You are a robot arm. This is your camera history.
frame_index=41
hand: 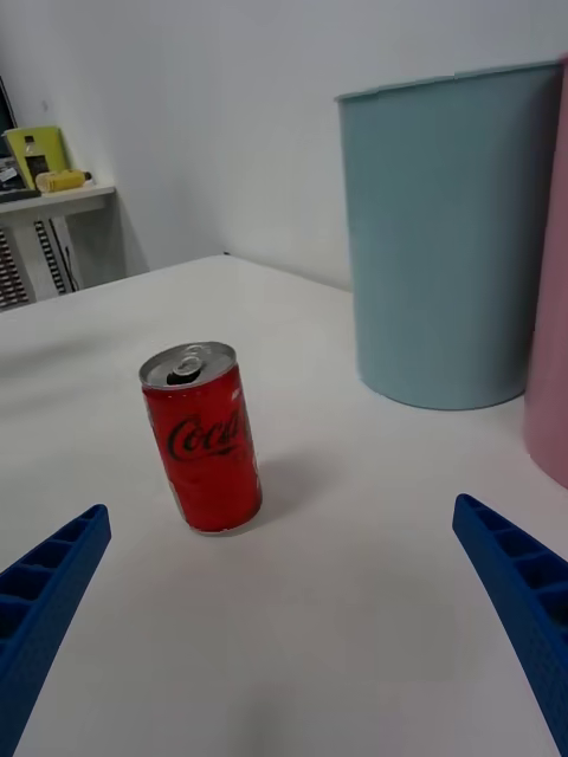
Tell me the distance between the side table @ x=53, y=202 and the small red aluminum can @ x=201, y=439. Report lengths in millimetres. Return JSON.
{"result_mm": 1459}
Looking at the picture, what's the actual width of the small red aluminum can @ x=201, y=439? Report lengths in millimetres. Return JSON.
{"result_mm": 51}
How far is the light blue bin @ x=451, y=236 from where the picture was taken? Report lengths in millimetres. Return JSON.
{"result_mm": 295}
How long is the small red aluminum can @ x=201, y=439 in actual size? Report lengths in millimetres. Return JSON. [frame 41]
{"result_mm": 111}
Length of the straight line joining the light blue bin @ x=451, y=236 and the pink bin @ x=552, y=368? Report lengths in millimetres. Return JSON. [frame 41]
{"result_mm": 101}
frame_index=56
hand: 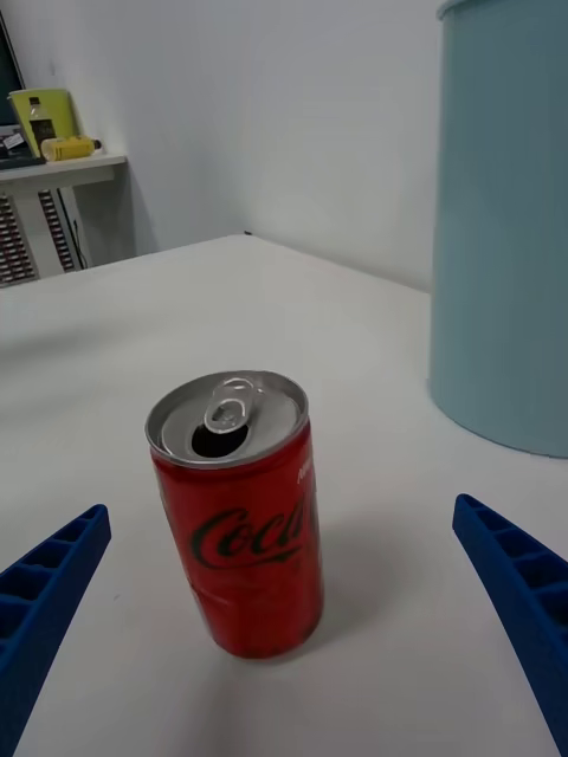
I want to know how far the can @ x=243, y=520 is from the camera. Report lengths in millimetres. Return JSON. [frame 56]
{"result_mm": 140}
